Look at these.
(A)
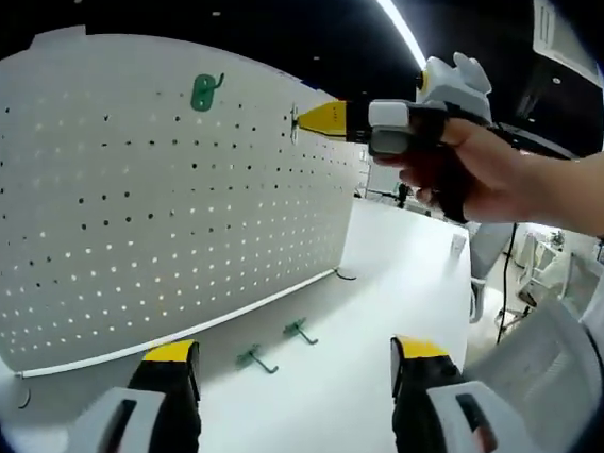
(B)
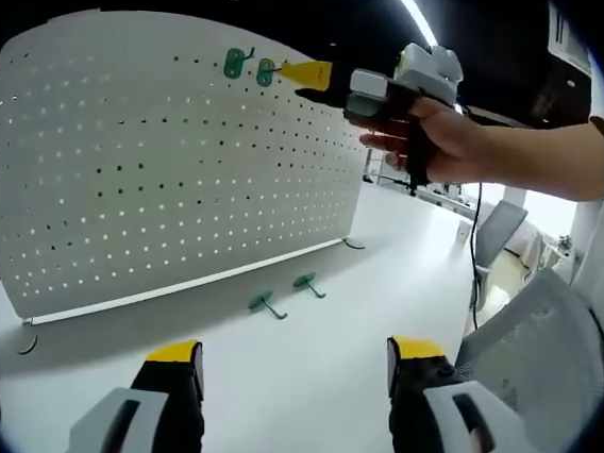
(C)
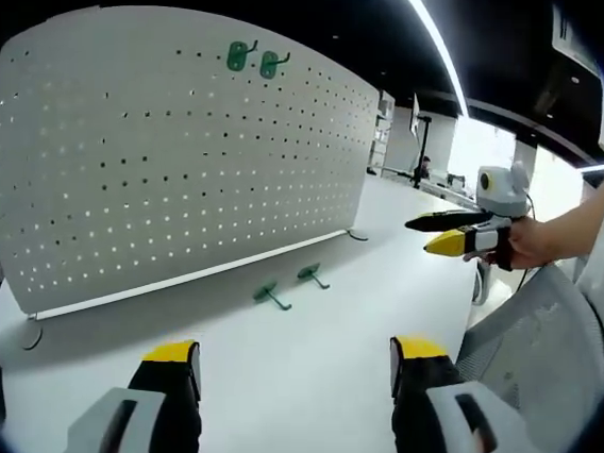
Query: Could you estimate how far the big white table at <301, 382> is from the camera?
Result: approx. 19 centimeters
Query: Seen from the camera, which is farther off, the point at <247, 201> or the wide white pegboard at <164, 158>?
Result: the point at <247, 201>
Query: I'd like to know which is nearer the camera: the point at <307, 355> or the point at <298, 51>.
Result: the point at <307, 355>
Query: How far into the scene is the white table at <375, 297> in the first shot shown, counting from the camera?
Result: approx. 44 centimeters
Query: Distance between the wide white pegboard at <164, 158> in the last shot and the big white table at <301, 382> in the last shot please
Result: approx. 28 centimeters
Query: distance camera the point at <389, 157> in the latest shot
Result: approx. 512 centimeters
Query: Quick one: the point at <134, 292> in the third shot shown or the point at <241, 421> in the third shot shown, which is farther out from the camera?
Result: the point at <134, 292> in the third shot shown
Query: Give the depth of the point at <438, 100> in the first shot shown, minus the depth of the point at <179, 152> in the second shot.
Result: -8 centimeters
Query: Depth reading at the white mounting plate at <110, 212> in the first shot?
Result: approx. 16 centimeters
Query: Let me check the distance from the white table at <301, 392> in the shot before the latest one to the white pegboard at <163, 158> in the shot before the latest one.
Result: approx. 29 centimeters
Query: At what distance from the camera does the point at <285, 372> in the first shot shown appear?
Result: approx. 24 centimeters
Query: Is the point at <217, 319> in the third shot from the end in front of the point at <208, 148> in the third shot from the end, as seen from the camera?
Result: no
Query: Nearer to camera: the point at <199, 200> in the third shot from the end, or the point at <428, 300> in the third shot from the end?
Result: the point at <199, 200> in the third shot from the end
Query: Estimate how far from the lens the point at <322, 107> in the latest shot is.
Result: approx. 36 centimeters
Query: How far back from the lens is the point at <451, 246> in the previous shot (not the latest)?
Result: approx. 70 centimeters
